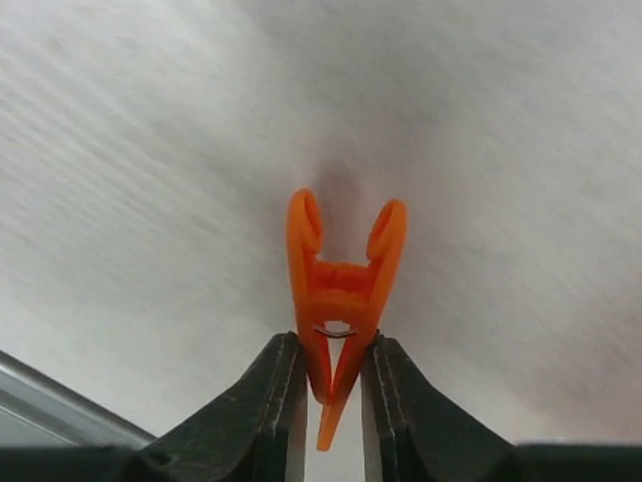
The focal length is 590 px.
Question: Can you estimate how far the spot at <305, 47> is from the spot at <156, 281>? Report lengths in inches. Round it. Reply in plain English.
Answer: The distance of the spot at <156, 281> from the spot at <305, 47> is about 3 inches.

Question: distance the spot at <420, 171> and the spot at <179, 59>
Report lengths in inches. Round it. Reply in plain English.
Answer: The estimated distance from the spot at <179, 59> to the spot at <420, 171> is 2 inches.

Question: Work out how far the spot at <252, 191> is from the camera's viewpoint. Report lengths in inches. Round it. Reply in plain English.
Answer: The camera sees the spot at <252, 191> at a depth of 5 inches.

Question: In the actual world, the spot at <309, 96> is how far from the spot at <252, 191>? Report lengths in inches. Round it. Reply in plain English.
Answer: The segment joining the spot at <309, 96> and the spot at <252, 191> has a length of 1 inch.

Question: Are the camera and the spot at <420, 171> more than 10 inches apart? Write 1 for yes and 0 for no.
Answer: 0

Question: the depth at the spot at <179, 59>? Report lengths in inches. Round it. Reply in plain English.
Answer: The distance from the camera to the spot at <179, 59> comes out to 5 inches.

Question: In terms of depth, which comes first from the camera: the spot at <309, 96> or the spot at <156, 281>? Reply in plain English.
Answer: Of the spot at <309, 96> and the spot at <156, 281>, the lower depth value goes to the spot at <309, 96>.

